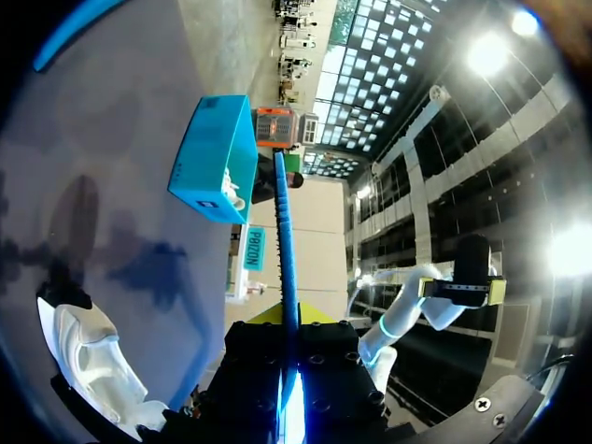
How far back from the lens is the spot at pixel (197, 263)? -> Approximately 598 mm
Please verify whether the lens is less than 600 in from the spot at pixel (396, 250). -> Yes
